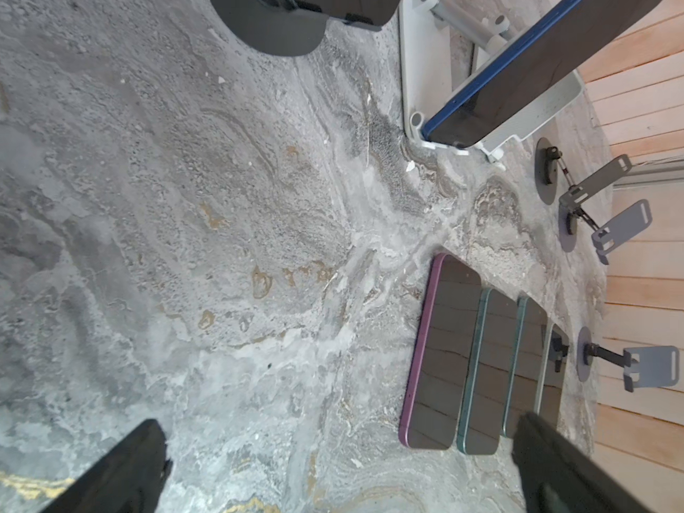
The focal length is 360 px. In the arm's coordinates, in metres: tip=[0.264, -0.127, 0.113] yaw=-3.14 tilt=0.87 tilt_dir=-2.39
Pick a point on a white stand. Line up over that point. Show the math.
White stand: at (428, 10)
Where the gripper would land: (193, 360)
Gap right in the image ≈ 0.176 m
Gap up in the image ≈ 0.239 m
Image right, in the arm's axes = (cos(yaw), sin(yaw)) = (cos(-3.14), sin(-3.14)) = (-1.000, -0.002)
Image up, in the arm's axes = (-sin(yaw), cos(yaw)) = (0.002, -1.000)
Move = gap right × image right + gap up × image up = 0.176 × (-1.000, -0.002) + 0.239 × (0.002, -1.000) = (-0.176, -0.239) m
New position = tip + move = (0.264, -0.127) + (-0.176, -0.239) = (0.088, -0.366) m
Distance to move = √((-0.176)² + (-0.239)²) = 0.297 m
Lined up to begin with (within 0.02 m)? 0.297 ≥ 0.02, so no
